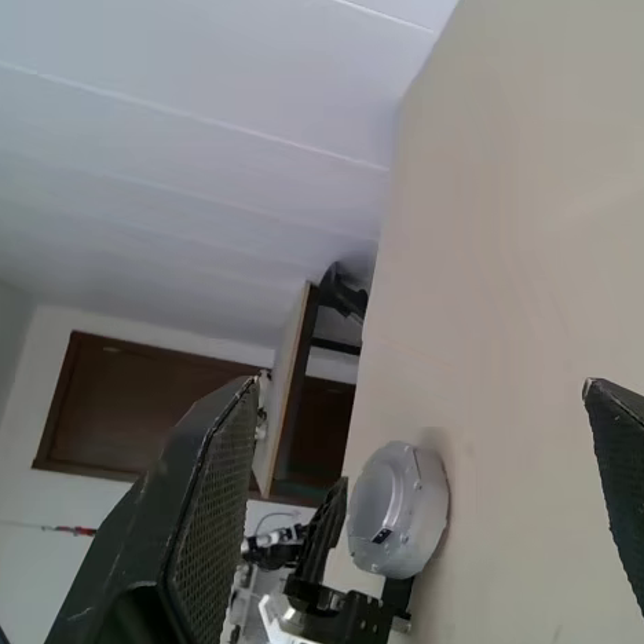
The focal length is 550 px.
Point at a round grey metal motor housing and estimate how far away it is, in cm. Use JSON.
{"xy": [399, 502], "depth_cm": 37.7}
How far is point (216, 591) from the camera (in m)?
0.077
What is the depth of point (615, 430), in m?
0.093
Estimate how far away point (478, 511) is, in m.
0.336
